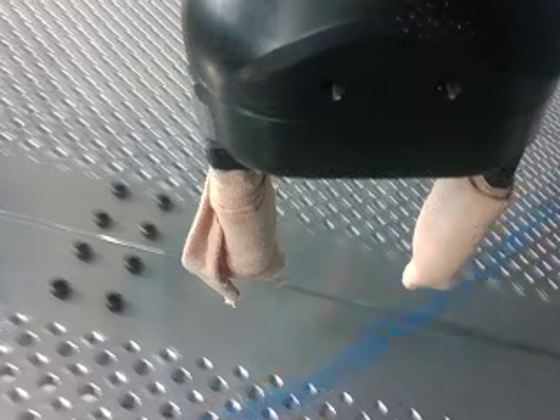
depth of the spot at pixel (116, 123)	43.6 centimetres
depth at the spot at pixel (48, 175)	37.6 centimetres
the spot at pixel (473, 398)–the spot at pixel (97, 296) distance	22.8 centimetres
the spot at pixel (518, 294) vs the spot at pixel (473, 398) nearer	the spot at pixel (473, 398)
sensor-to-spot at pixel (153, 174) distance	39.9 centimetres
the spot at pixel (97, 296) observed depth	31.1 centimetres
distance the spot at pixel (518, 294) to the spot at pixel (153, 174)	28.5 centimetres
